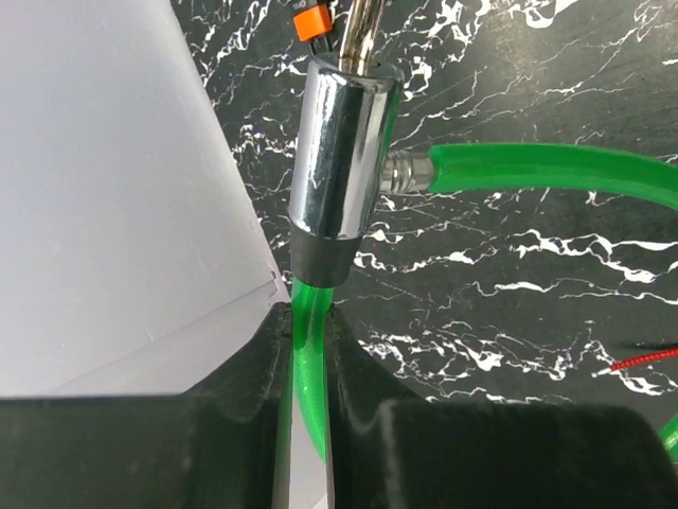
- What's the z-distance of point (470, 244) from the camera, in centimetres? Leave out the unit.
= 47.7
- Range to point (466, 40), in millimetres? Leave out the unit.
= 397
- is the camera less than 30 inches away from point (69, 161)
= yes
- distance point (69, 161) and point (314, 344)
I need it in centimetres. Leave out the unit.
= 60.4
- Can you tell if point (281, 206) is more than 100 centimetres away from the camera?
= no
